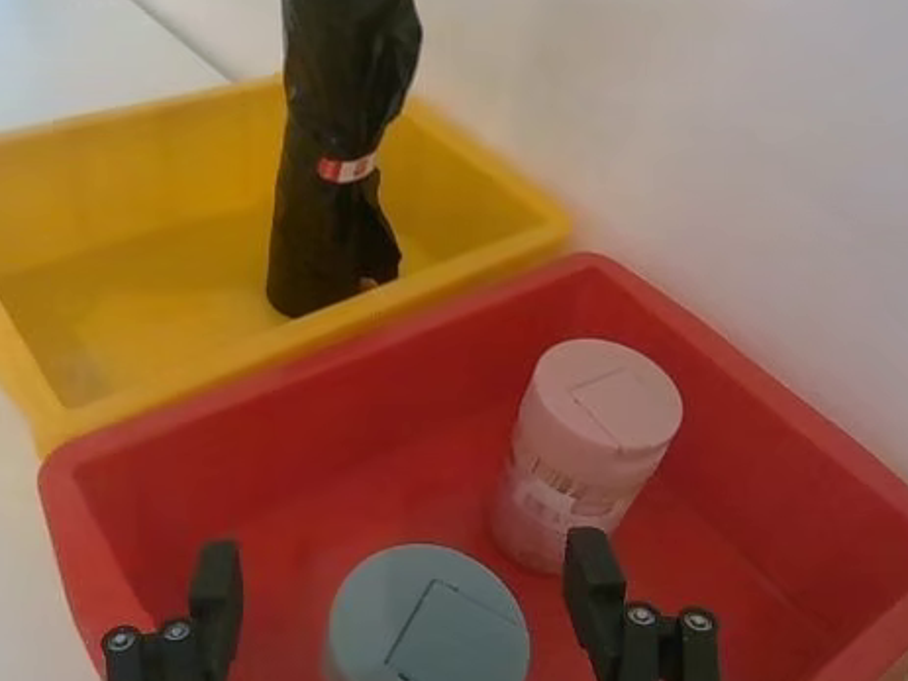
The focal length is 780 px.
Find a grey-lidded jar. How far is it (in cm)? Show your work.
Position in the image: (428, 642)
Opposite edges: (328, 631), (528, 629)
Size in the image = √((528 - 328)² + (631 - 629)²) = 200 px
Real size ≈ 5.0 cm
Depth = focal length · real size / size in the image = 780 · 5.0 / 200 = 19.5 cm
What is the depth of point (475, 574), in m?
0.20
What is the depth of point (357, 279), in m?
0.36
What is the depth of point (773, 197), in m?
0.28
